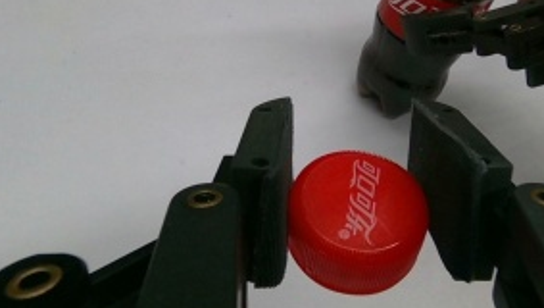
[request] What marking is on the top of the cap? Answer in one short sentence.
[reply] It has white stylised Chinese lettering on it.
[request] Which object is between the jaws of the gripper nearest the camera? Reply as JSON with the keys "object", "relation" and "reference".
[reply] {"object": "red bottle cap", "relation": "between", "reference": "gripper jaws"}
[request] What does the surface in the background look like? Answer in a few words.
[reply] A plain, whitish-grey surface
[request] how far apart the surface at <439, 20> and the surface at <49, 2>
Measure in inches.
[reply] 10.2 inches
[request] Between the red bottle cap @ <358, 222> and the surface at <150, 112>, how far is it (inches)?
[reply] 8.1 inches
